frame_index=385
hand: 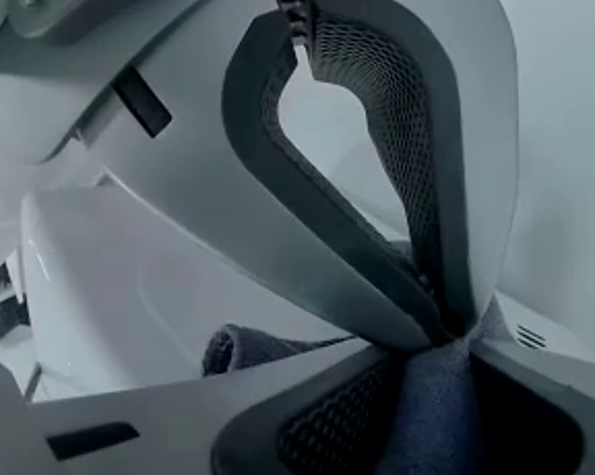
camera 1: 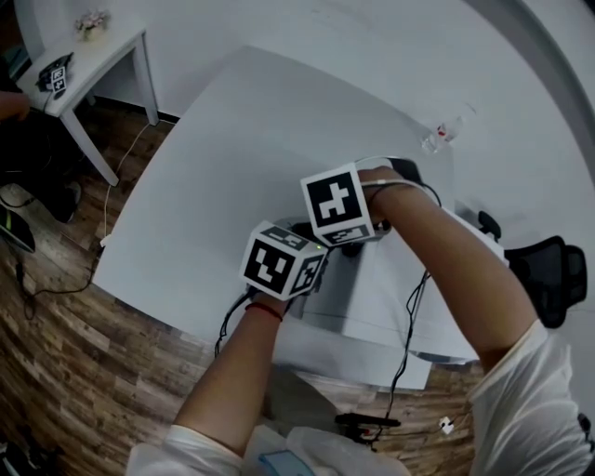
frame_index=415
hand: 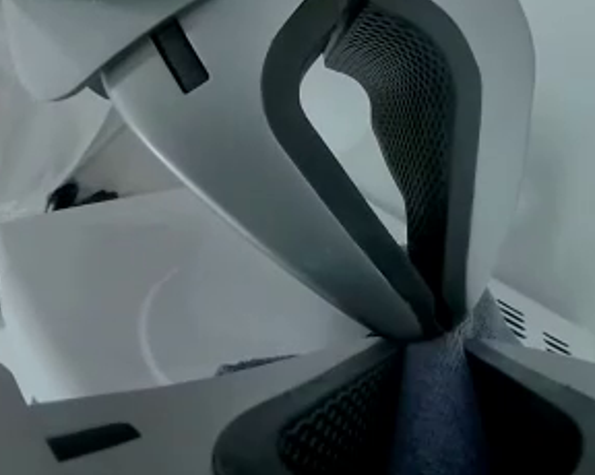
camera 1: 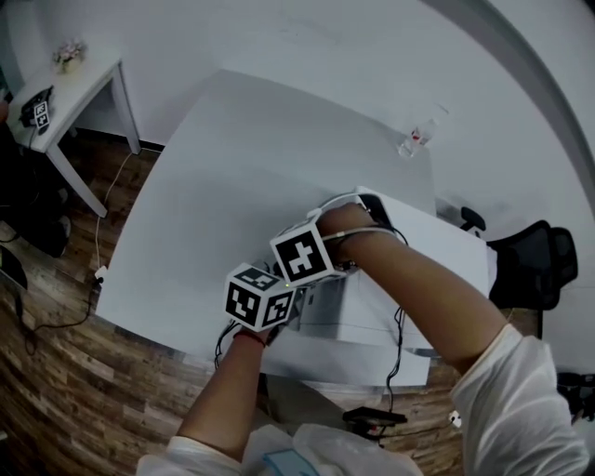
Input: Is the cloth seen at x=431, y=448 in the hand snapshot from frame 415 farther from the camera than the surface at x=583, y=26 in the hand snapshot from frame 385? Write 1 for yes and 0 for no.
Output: 0
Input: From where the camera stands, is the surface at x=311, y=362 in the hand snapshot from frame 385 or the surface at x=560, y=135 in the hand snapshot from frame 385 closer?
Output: The surface at x=311, y=362 in the hand snapshot from frame 385
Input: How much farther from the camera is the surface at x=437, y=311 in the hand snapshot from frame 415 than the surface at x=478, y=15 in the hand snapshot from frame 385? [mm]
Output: 38 millimeters
